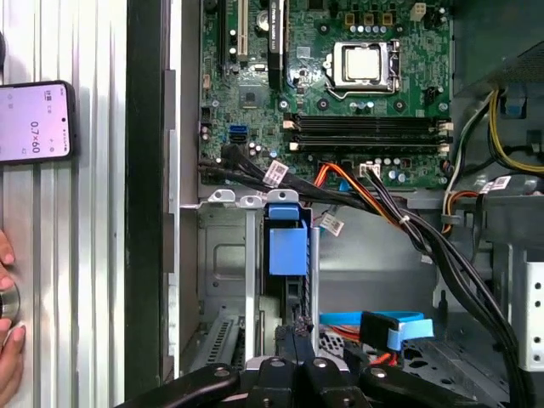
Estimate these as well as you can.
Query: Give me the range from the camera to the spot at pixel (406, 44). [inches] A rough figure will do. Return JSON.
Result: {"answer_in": 13}
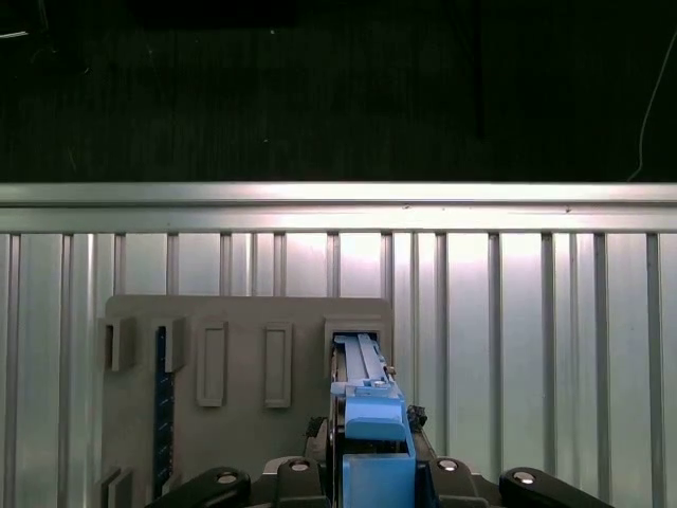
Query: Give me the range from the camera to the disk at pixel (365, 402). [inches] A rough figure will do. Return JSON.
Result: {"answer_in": 5}
